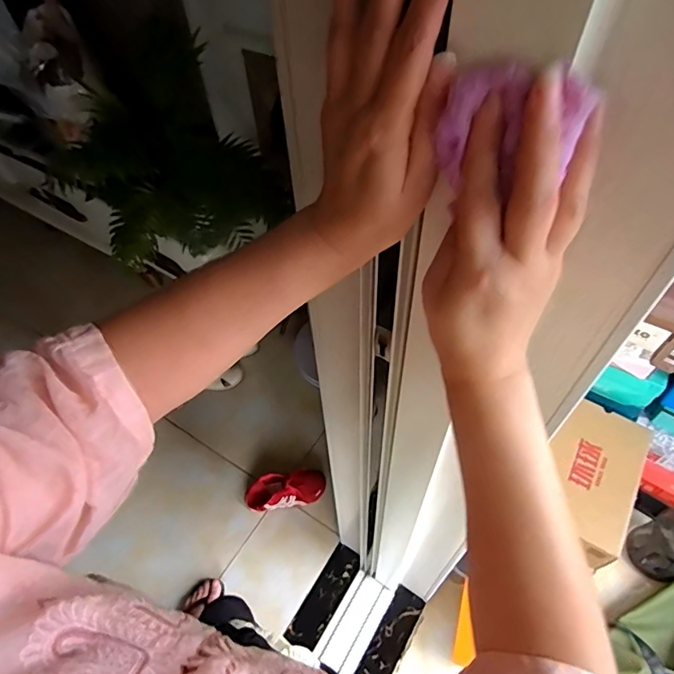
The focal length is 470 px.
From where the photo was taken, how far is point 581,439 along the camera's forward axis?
40.78 inches

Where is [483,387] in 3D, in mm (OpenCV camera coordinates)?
(91, 32, 291)

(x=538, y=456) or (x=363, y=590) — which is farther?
(x=363, y=590)

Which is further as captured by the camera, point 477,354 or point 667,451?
point 667,451

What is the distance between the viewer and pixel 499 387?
0.291 m

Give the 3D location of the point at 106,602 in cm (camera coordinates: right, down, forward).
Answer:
(-13.1, 15.0, 26.6)

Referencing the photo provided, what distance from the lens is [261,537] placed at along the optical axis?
1316 mm

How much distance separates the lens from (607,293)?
29.9 cm

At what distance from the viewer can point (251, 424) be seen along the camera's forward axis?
59.58 inches

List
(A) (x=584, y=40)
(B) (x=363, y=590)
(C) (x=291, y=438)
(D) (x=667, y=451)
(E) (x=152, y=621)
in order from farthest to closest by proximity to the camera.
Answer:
(C) (x=291, y=438) > (B) (x=363, y=590) > (D) (x=667, y=451) > (E) (x=152, y=621) > (A) (x=584, y=40)

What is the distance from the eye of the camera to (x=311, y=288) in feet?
1.015

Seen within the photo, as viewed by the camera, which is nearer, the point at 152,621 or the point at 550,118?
the point at 550,118

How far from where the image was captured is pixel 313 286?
309 millimetres

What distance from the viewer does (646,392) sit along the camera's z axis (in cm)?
99.6

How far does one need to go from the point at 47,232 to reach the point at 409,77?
2.331m

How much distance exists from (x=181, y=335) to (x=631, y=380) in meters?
1.005

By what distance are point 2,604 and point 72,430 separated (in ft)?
0.290

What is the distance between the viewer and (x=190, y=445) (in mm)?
1430

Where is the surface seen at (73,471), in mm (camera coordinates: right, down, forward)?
(-149, 76, 265)

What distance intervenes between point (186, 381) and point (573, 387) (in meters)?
0.291

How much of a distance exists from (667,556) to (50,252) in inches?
96.90

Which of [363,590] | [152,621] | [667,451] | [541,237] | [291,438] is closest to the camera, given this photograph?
[541,237]

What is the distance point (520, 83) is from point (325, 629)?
1.303 m
